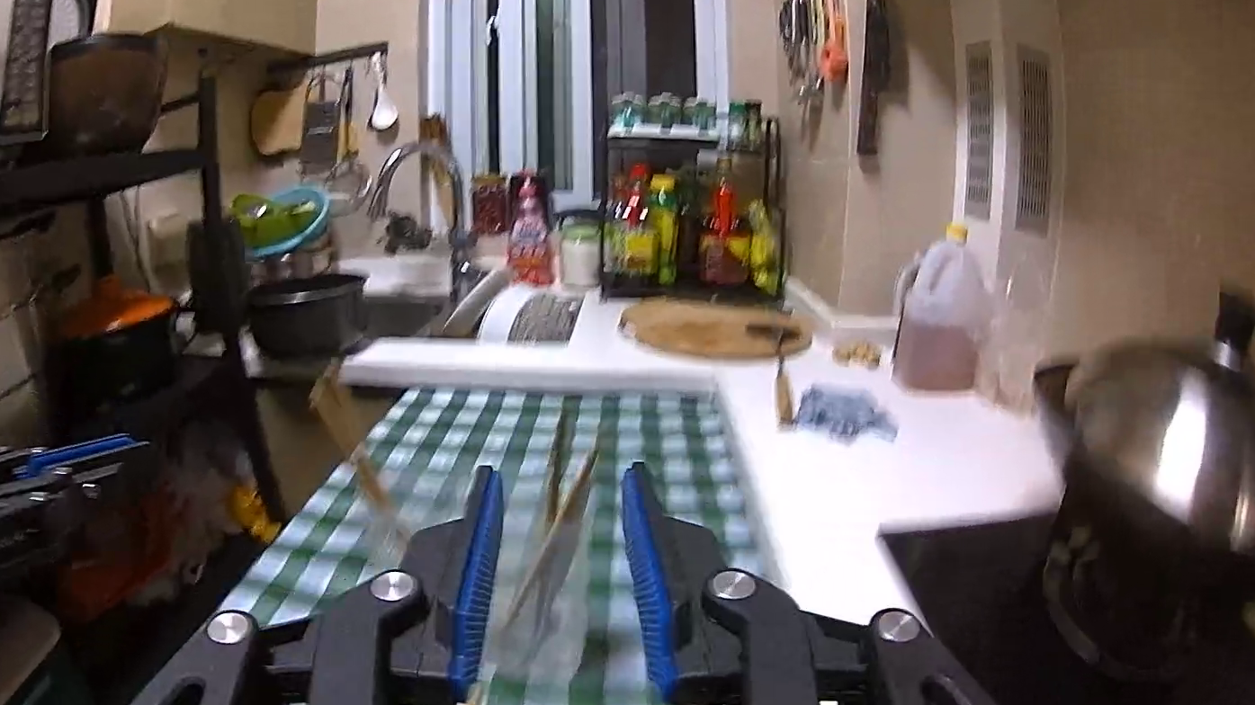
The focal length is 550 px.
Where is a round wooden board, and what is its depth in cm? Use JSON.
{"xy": [715, 327], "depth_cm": 94.9}
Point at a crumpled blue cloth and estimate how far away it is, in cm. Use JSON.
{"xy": [846, 413], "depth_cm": 59.9}
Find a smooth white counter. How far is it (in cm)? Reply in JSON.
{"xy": [877, 462], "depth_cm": 53.2}
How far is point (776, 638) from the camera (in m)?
0.065
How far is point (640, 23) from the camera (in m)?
1.234
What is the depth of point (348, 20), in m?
1.213
